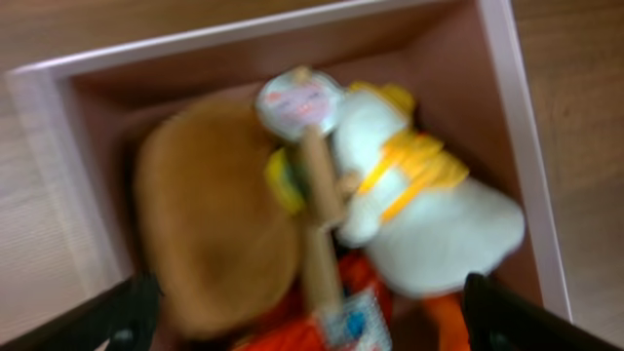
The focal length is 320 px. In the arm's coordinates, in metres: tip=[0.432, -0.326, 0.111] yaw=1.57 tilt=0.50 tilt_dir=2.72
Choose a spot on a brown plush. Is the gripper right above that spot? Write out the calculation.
Brown plush: pixel (219, 233)
Spot straight below the gripper: (284, 246)
Error right in the image ~ -0.029 m
Error up in the image ~ 0.008 m
Image right, in the arm's axes = (cos(yaw), sin(yaw)) = (cos(1.57), sin(1.57)) = (0.001, 1.000)
Image up, in the arm's axes = (-sin(yaw), cos(yaw)) = (-1.000, 0.001)
Move = error right * image right + error up * image up = -0.029 * (0.001, 1.000) + 0.008 * (-1.000, 0.001) = (-0.008, -0.029) m
Target = tip + move = (0.432, -0.326) + (-0.008, -0.029) = (0.424, -0.355) m
Length of the move = sqrt((-0.008)**2 + (-0.029)**2) = 0.030 m
Lined up (within 0.02 m)? 0.030 >= 0.02, so no
